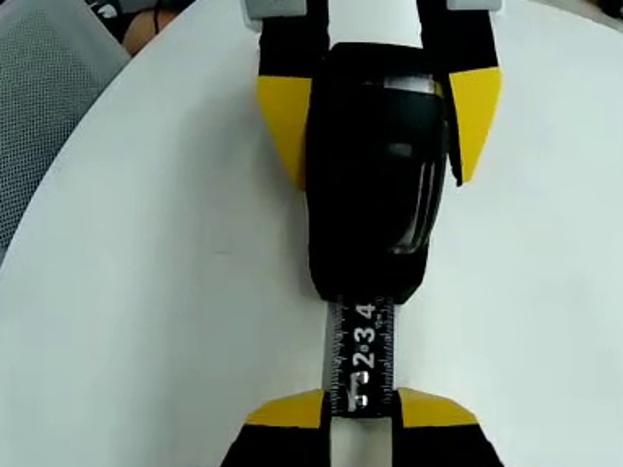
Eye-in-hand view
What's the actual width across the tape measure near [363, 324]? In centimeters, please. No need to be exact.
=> 2
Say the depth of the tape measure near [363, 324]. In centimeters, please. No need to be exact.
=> 13
